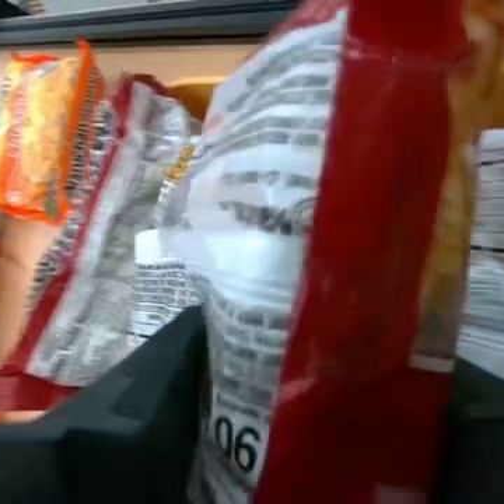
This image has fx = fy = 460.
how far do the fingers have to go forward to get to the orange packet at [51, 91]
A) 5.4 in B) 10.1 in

B)

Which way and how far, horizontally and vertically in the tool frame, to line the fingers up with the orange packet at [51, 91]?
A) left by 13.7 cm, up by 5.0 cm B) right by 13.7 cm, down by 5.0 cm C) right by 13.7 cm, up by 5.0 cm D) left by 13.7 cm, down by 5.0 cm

A)

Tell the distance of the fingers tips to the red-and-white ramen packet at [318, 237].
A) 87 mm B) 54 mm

B)

